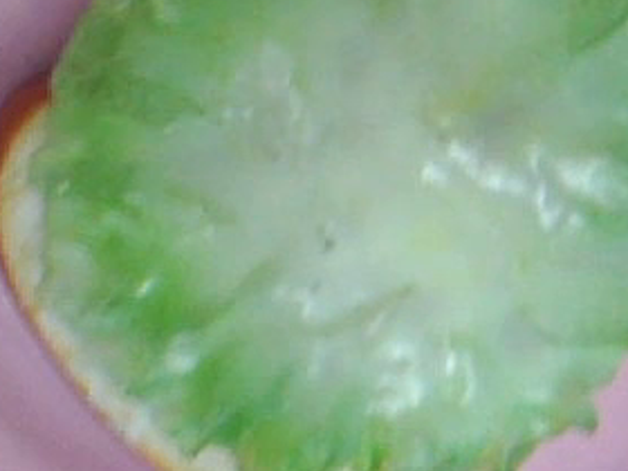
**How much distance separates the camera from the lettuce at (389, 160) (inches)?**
6.8

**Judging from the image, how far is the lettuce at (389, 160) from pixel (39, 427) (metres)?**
0.087

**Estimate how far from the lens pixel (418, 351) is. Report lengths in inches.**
7.2

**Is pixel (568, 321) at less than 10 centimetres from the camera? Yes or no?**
no

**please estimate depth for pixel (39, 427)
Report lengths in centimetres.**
20.8

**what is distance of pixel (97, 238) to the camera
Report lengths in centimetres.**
17.2

